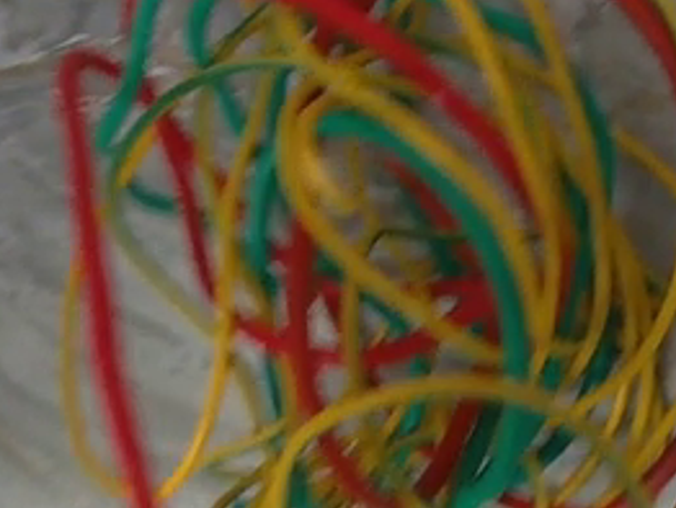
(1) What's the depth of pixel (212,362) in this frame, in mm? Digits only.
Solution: 194
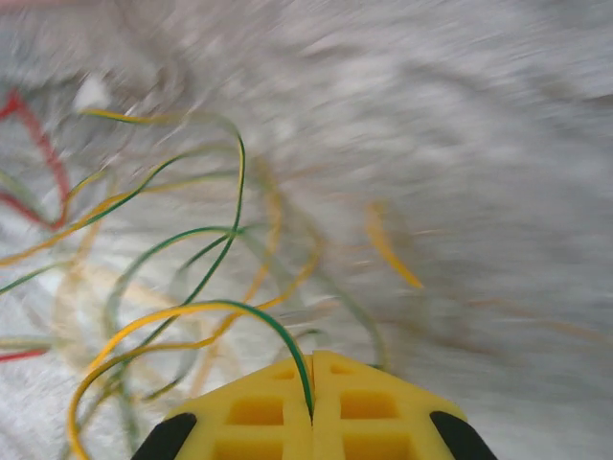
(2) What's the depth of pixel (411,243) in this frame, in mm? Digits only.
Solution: 130
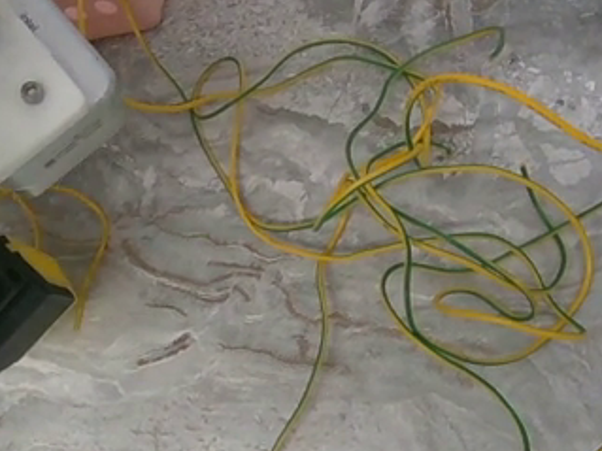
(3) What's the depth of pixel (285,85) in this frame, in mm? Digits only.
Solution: 288
